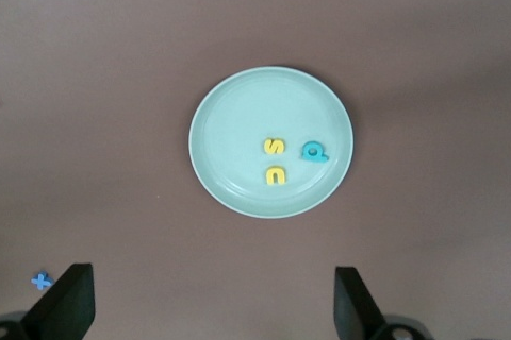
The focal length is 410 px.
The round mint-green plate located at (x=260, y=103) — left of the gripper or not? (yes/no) no
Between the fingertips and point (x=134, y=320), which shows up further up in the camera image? the fingertips
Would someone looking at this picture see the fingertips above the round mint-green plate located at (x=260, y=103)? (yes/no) no
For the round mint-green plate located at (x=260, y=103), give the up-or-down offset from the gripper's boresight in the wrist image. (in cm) up 5
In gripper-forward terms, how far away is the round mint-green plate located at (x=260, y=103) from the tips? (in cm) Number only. 35
